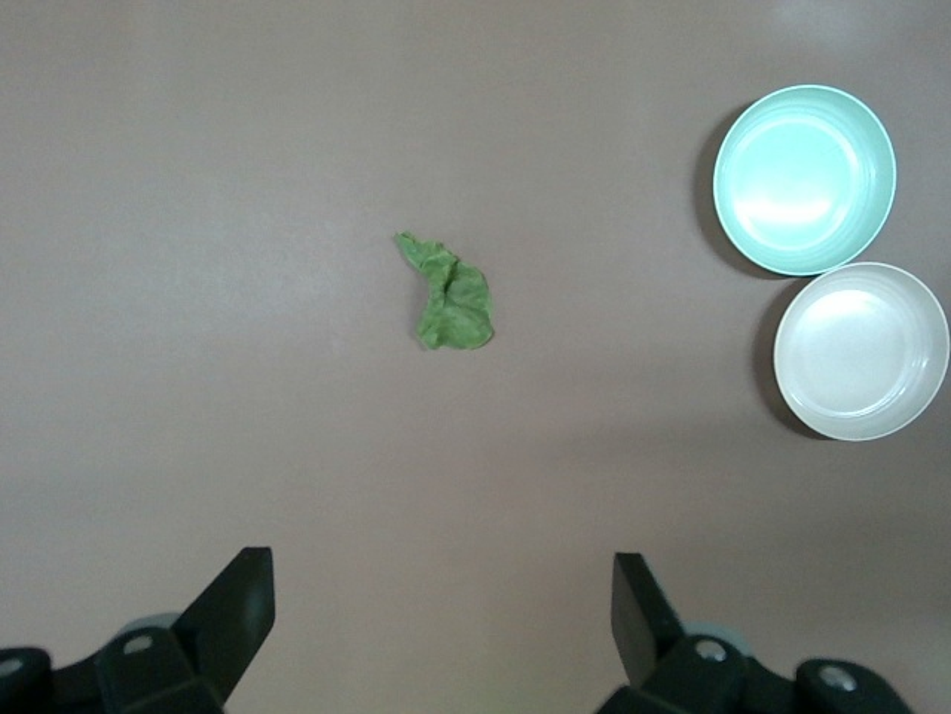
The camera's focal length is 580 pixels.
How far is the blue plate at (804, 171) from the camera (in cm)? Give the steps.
Real size ~ 19.9 cm
Opposite edges: (804, 85), (804, 274)
Size in pixels = 274 - 85 = 189 px
Depth = focal length * real size / size in pixels = 580 * 19.9 / 189 = 61.1 cm
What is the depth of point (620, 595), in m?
0.142
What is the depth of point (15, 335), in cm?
62.8
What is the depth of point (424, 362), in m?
0.644
